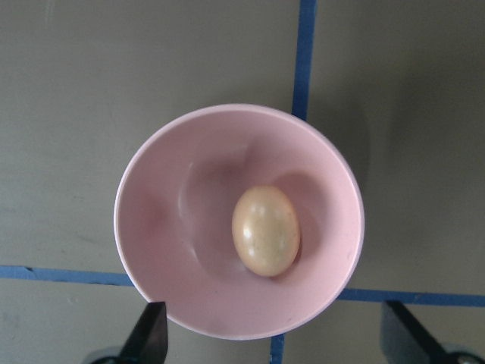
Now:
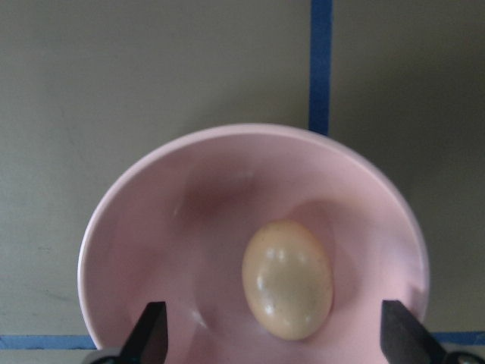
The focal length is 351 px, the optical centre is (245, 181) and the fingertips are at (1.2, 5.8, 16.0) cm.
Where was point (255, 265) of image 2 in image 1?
[242, 216]
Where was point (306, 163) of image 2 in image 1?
[288, 141]
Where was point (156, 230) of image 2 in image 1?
[171, 185]
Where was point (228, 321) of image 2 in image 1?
[218, 259]
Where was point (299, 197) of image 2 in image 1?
[280, 169]
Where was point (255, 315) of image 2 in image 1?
[239, 255]
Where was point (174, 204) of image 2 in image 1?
[186, 166]
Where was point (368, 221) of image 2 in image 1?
[328, 190]
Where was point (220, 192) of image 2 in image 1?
[221, 160]
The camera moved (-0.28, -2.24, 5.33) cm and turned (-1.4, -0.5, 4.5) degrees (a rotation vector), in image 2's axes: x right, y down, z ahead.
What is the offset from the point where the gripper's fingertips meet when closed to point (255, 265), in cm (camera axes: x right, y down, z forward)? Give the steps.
Match in image 1: (242, 216)
Lens distortion: small
Corrected for the turn = (242, 216) rotated by (1.4, 0.5, -4.5) degrees = (247, 207)
Disparity in y = 207 − 265 = -58 px
Pixels from centre = 207 − 181 = 26 px
Depth = (focal length × move down − pixels from centre × move ahead) ÷ disparity = (351 × (-2.24) − 26 × 5.33) ÷ (-58) = (-786.24 − 138.58) ÷ (-58) = -924.82 ÷ (-58) = 15.9 cm
Right of the camera = (x − centre x) × depth ÷ focal length = (255 − 245) × 15.9 ÷ 351 = 0.5 cm
Down from the camera = (y − centre y) × depth ÷ focal length = (265 − 181) × 15.9 ÷ 351 = 3.8 cm
Offset = (right, down, depth) − fingertips = (0.5, 3.8, 15.9) − (1.2, 5.8, 16.0) = (-0.7, -2.0, -0.1) cm
Would the fingertips close on that exact spot? no
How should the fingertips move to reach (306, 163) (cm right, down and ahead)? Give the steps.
Match in image 1: (288, 141)
Lens distortion: small
Corrected for the turn = (288, 141) rotated by (1.4, 0.5, -4.5) degrees = (288, 129)
Disparity in y = 129 − 163 = -34 px
Pixels from centre = 129 − 181 = -52 px
Depth = (focal length × move down − pixels from centre × move ahead) ÷ disparity = (351 × (-2.24) − (-52) × 5.33) ÷ (-34) = (-786.24 − (-277.16)) ÷ (-34) = -509.08 ÷ (-34) = 15.0 cm
Right of the camera = (x − centre x) × depth ÷ focal length = (306 − 245) × 15.0 ÷ 351 = 2.6 cm
Down from the camera = (y − centre y) × depth ÷ focal length = (163 − 181) × 15.0 ÷ 351 = -0.8 cm
Offset = (right, down, depth) − fingertips = (2.6, -0.8, 15.0) − (1.2, 5.8, 16.0) = (1.4, -6.6, -1.0) cm
Would the fingertips close on that exact spot? no
